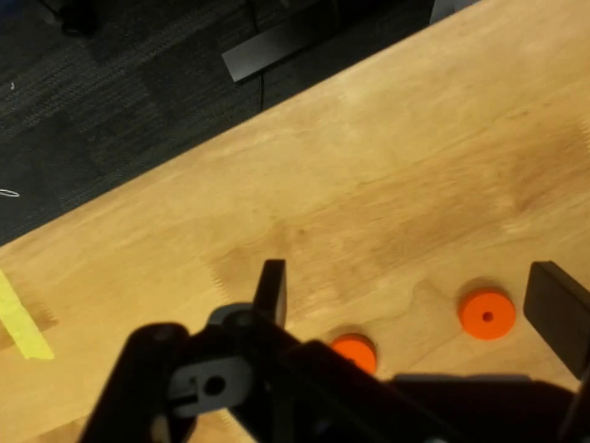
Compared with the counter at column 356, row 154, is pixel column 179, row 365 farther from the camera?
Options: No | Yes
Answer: No
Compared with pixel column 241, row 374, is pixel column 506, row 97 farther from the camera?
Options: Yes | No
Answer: Yes
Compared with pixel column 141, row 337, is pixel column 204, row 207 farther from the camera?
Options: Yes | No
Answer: Yes
